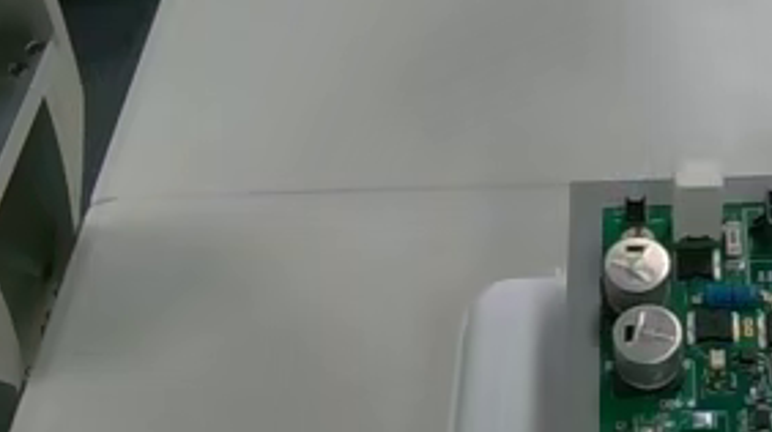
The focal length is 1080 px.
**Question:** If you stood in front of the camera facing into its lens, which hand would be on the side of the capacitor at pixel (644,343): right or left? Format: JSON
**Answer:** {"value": "left"}

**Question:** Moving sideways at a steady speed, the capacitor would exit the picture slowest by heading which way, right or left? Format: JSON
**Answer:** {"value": "left"}

